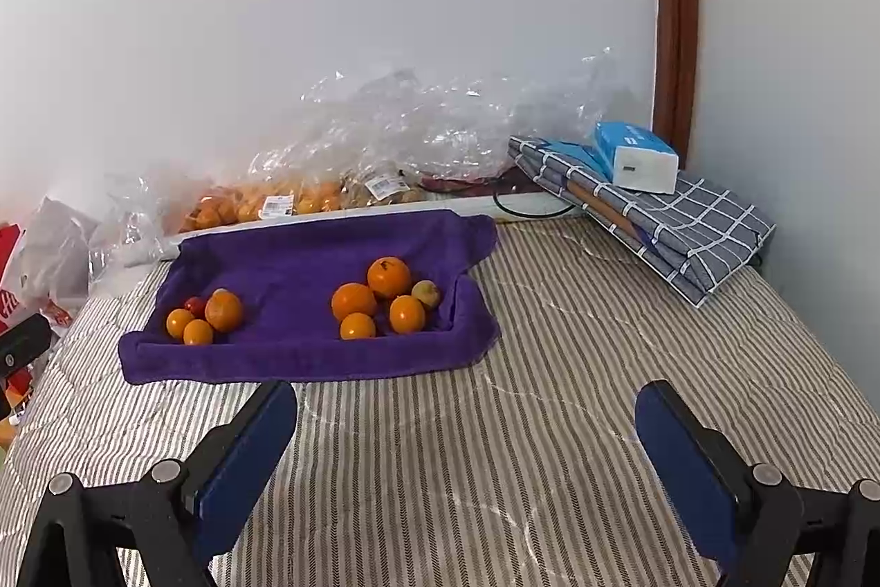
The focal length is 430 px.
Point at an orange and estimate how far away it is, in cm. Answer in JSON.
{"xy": [352, 296], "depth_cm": 37.7}
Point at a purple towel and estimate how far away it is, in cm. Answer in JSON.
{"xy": [286, 271], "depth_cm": 46.6}
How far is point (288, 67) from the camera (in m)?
0.55
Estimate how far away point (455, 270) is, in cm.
40.6
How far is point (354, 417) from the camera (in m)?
0.31
